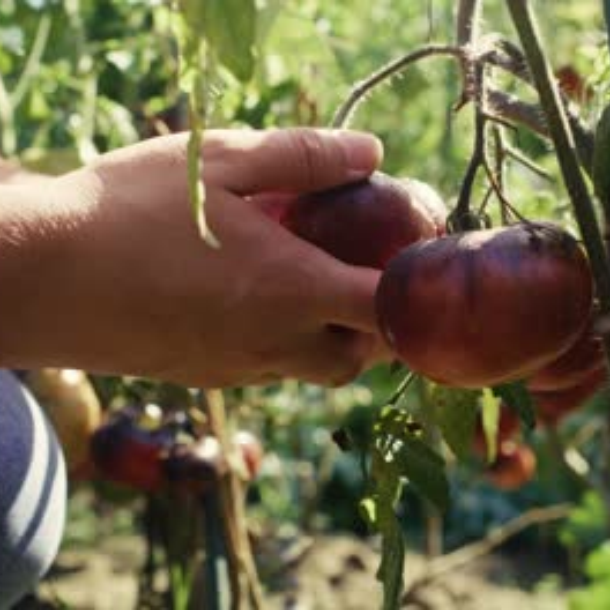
<question>What's the 3D distance the surface at x=361, y=308 to the dark red tomato @ x=486, y=303? Answer in millimeters. A rough figure will do.</question>
<answer>~78 mm</answer>
<question>What's the 3D distance the surface at x=72, y=253 to the surface at x=153, y=243? Answer in millimeters. A rough figure will do.</question>
<answer>~29 mm</answer>
<question>I want to know how far the surface at x=72, y=253 is from the camera. Answer in millimeters. A rough figure will do.</question>
<answer>~763 mm</answer>
<question>What's the camera depth reading for the dark red tomato @ x=486, y=303? Answer in millimeters. A rough figure will do.</question>
<answer>~729 mm</answer>
<question>If I'm looking through this camera, how far away is the surface at x=153, y=243? Answer in millimeters. A rough figure will do.</question>
<answer>~768 mm</answer>
